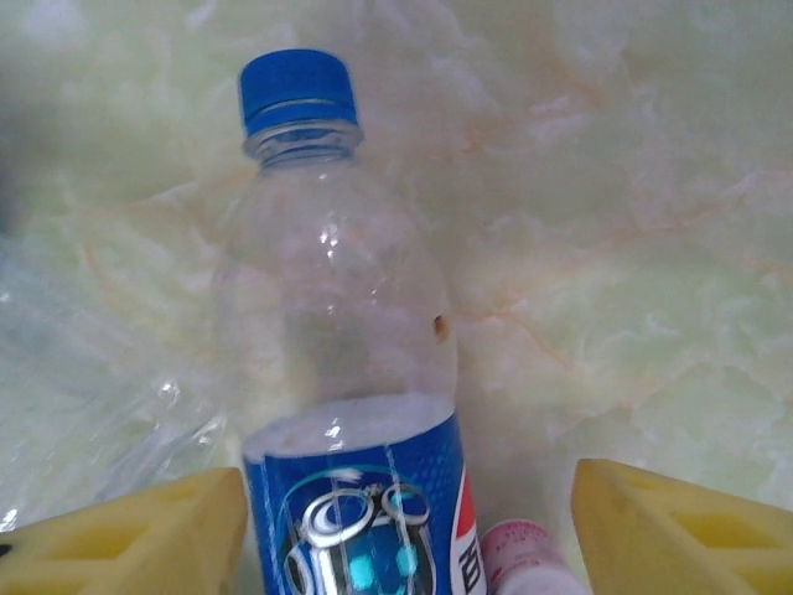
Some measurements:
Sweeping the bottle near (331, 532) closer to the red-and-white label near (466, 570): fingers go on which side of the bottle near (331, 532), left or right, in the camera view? left
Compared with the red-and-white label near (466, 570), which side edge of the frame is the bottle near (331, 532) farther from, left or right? right
